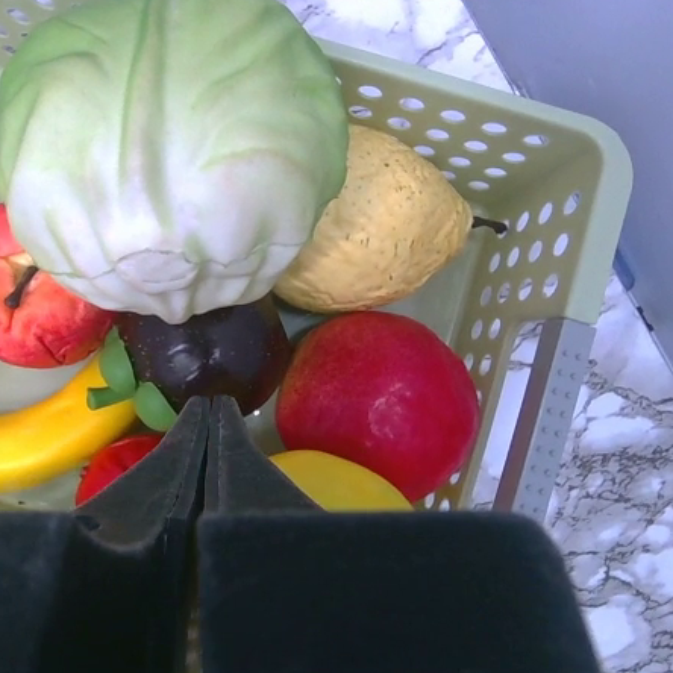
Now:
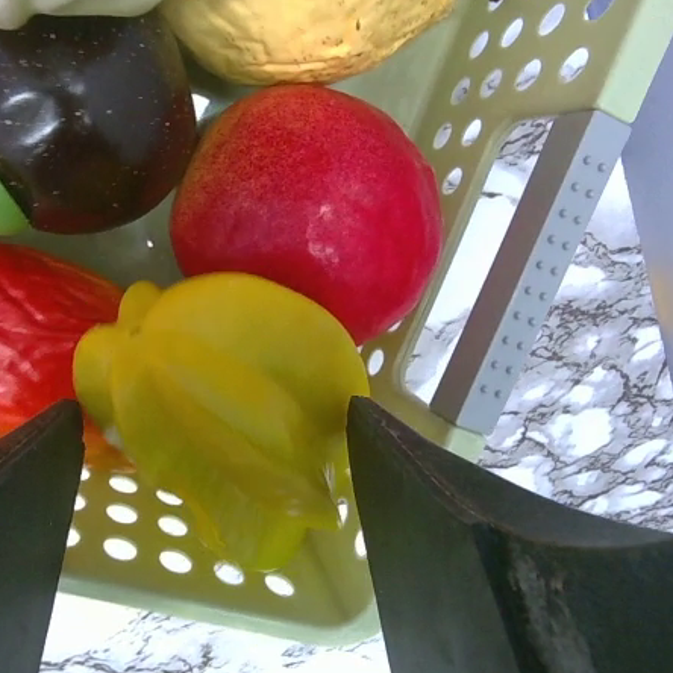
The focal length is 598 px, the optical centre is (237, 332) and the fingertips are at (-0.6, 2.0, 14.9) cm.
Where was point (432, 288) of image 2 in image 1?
[479, 444]
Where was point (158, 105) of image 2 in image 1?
[262, 344]
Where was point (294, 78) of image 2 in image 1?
[354, 309]
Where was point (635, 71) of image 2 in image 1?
[588, 291]
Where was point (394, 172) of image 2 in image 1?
[427, 371]
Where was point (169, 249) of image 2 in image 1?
[275, 432]
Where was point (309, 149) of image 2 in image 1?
[365, 361]
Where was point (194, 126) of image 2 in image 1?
[288, 349]
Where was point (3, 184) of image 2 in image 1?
[167, 399]
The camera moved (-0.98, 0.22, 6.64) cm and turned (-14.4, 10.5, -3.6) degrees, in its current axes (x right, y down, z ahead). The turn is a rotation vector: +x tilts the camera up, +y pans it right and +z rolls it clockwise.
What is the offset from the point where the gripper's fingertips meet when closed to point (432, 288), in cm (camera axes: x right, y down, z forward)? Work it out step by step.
Same point in image 1: (479, 444)
Lens distortion: small
Corrected for the turn = (479, 444) rotated by (14.4, -10.5, 3.6) degrees = (353, 301)
Parallax in x = 353 - 432 = -79 px
Pixels from centre = 353 - 237 = 116 px
Depth = (focal length · move right - pixels from centre · move ahead) / parallax = (598 · (-0.98) - 116 · 6.64) / (-79) = (-586.04 - 770.24) / (-79) = -1356.28 / (-79) = 17.2 cm
Right of the camera = (x - centre x) · depth / focal length = (432 - 237) · 17.2 / 598 = 5.6 cm
Down from the camera = (y - centre y) · depth / focal length = (288 - 332) · 17.2 / 598 = -1.3 cm
Offset = (right, down, depth) - fingertips = (5.6, -1.3, 17.2) - (-0.6, 2.0, 14.9) = (6.2, -3.3, 2.3) cm
Between the fingers? no
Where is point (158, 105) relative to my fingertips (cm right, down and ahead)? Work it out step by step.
Same point in image 1: (262, 344)
Lens distortion: small
Corrected for the turn = (262, 344) rotated by (14.4, -10.5, 3.6) degrees = (155, 188)
Parallax in y = 188 - 105 = 83 px
Pixels from centre = 188 - 332 = -144 px
Depth = (focal length · move down - pixels from centre · move ahead) / parallax = (598 · 0.22 - (-144) · 6.64) / 83 = (131.56 - (-956.16)) / 83 = 1087.72 / 83 = 13.1 cm
Right of the camera = (x - centre x) · depth / focal length = (158 - 237) · 13.1 / 598 = -1.7 cm
Down from the camera = (y - centre y) · depth / focal length = (105 - 332) · 13.1 / 598 = -5.0 cm
Offset = (right, down, depth) - fingertips = (-1.7, -5.0, 13.1) - (-0.6, 2.0, 14.9) = (-1.1, -7.0, -1.8) cm
Between the fingers? no
